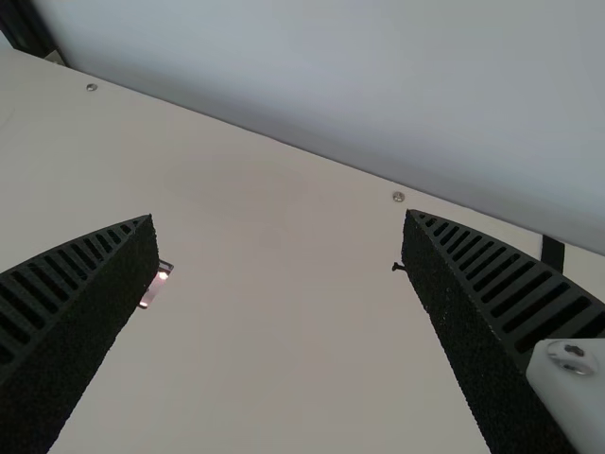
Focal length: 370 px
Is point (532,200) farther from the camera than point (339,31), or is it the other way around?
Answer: Between point (339,31) and point (532,200), the one that lies farther from the camera is point (532,200).
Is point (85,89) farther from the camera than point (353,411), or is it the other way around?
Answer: Between point (353,411) and point (85,89), the one that lies farther from the camera is point (85,89).
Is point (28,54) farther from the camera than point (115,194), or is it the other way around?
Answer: Between point (115,194) and point (28,54), the one that lies farther from the camera is point (28,54).
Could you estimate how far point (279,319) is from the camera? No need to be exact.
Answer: Point (279,319) appears at a camera distance of 36 cm.
